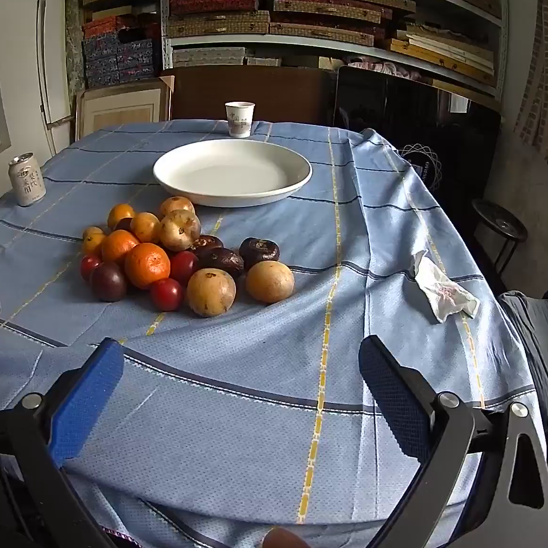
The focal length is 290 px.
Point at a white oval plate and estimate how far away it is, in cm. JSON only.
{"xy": [213, 172], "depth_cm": 49.7}
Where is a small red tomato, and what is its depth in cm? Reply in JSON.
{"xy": [166, 292], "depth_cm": 25.3}
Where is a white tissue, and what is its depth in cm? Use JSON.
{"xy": [447, 298], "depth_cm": 25.3}
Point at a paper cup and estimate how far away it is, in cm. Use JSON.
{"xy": [239, 112], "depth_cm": 63.7}
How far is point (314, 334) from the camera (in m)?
0.24
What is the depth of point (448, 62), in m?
0.95
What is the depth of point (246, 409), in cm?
18.3
